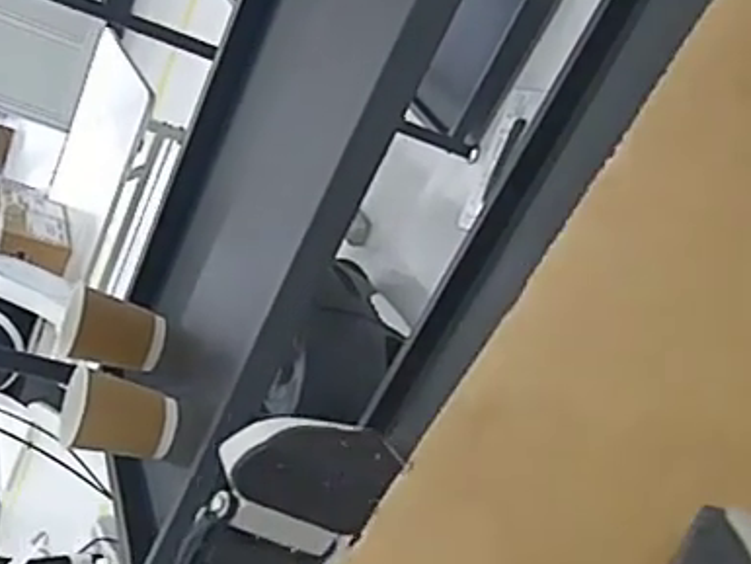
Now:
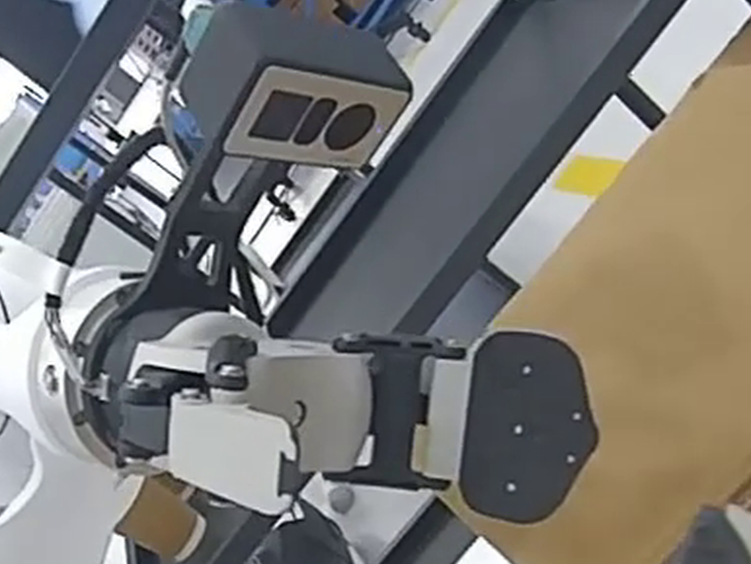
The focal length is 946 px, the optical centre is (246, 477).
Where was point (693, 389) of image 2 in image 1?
out of view
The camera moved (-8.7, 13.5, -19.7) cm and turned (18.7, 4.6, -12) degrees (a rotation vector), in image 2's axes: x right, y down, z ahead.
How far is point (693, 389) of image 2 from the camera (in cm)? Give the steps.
In image 1: out of view, so can't triangulate
Depth by eye ≈ 34.4 cm
